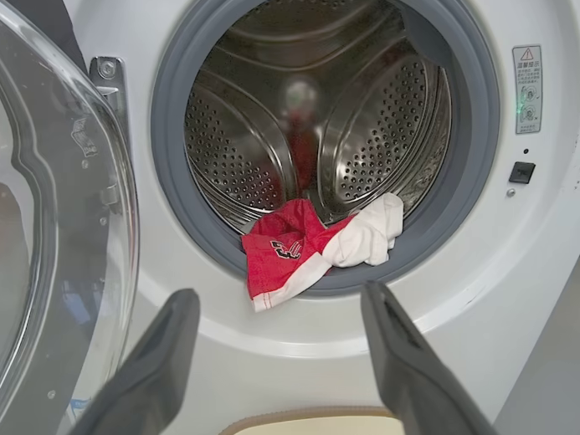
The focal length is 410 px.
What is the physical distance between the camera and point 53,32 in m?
0.248

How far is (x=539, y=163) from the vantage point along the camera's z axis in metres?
0.390

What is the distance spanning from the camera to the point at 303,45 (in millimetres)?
596

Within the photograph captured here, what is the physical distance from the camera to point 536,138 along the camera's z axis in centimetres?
38.0

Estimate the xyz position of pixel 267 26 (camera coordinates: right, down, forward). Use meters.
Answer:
(-0.033, -0.267, 0.574)

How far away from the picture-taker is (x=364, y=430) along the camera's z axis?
0.501m

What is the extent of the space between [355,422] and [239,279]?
23.7 centimetres

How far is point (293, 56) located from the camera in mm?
608

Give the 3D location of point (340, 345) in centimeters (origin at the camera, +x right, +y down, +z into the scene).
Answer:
(5.6, 14.7, 47.0)

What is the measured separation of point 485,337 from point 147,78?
17.35 inches

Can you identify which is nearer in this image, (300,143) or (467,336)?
(467,336)

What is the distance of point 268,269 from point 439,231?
0.179 m

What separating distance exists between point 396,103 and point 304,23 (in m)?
0.193

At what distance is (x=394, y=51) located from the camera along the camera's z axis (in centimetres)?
62.0

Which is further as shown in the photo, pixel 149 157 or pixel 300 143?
pixel 300 143

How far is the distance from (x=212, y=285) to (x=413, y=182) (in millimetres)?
252

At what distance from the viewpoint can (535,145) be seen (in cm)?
38.2

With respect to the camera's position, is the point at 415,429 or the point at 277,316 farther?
the point at 277,316

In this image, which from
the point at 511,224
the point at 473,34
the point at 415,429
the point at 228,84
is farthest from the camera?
the point at 228,84

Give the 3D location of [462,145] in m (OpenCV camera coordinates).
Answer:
(0.163, -0.069, 0.392)

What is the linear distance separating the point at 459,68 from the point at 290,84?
33.4 centimetres

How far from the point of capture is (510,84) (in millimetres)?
356

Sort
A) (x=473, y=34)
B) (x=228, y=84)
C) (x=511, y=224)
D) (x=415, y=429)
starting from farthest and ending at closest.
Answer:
(x=228, y=84) → (x=511, y=224) → (x=473, y=34) → (x=415, y=429)
